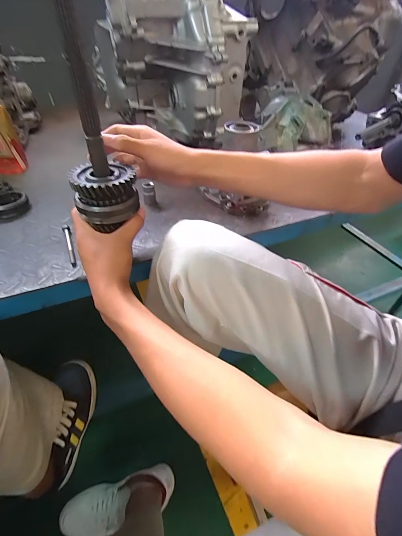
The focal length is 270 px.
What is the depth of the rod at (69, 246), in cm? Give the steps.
Opposite edges: (65, 224), (75, 267)
Physical size ≈ 7.2 cm
Size in the image = √((75 − 65)² + (267 − 224)²) = 44 px
Distance = focal length × physical size / size in the image = 270 × 7.2 / 44 = 44.2 cm
